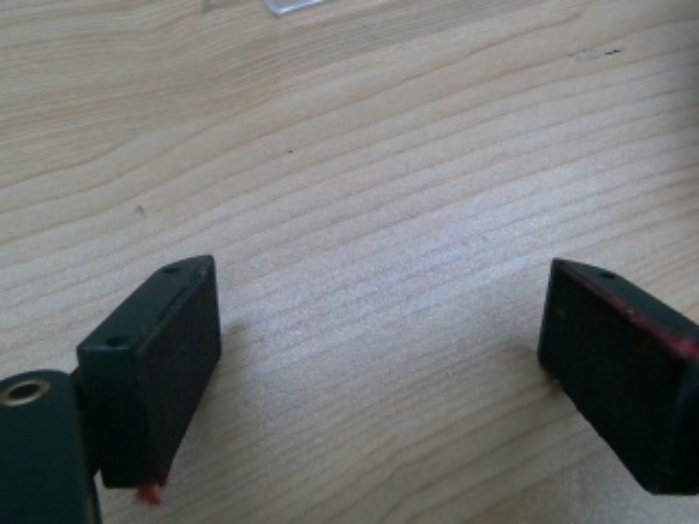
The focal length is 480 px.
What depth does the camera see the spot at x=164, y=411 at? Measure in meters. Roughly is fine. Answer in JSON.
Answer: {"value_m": 0.07}
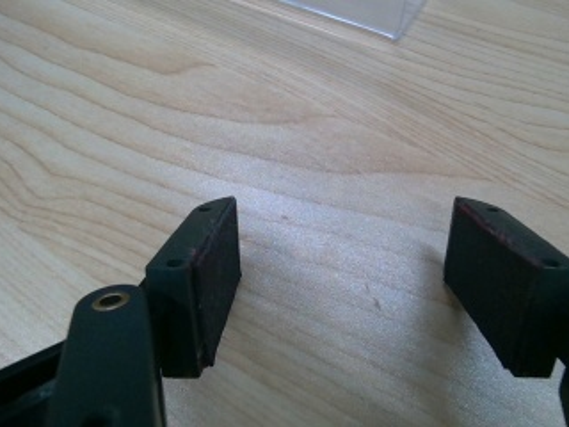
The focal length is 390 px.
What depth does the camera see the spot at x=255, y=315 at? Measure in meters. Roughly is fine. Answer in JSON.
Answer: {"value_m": 0.10}
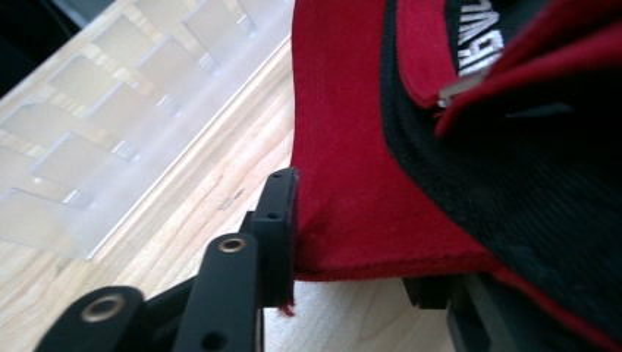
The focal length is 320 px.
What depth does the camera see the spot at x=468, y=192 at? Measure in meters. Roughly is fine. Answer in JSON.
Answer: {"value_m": 0.07}
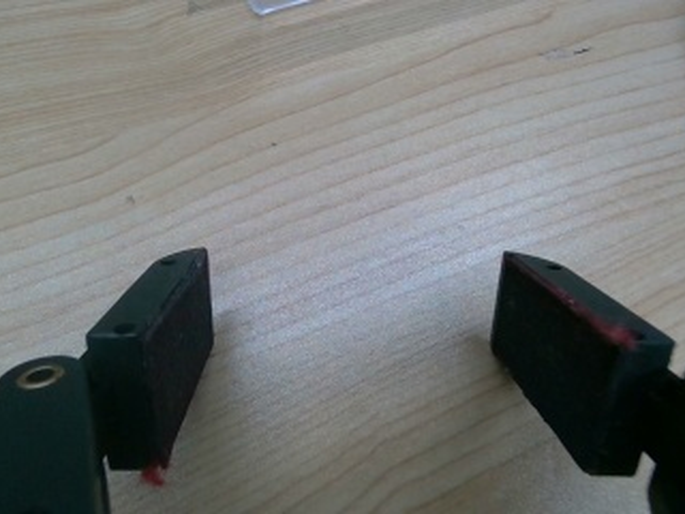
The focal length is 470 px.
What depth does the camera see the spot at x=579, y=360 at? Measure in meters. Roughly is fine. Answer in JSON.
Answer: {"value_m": 0.09}
